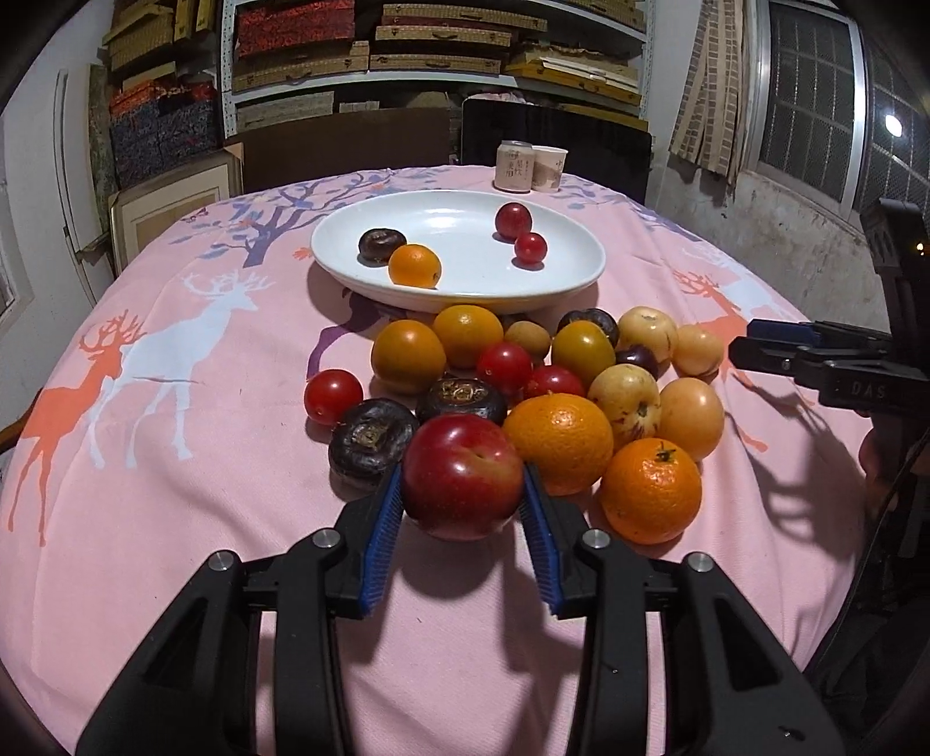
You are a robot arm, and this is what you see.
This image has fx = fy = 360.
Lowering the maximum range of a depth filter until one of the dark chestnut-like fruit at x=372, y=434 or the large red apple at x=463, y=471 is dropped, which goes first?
the dark chestnut-like fruit
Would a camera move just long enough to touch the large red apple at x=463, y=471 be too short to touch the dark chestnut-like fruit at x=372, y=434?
yes
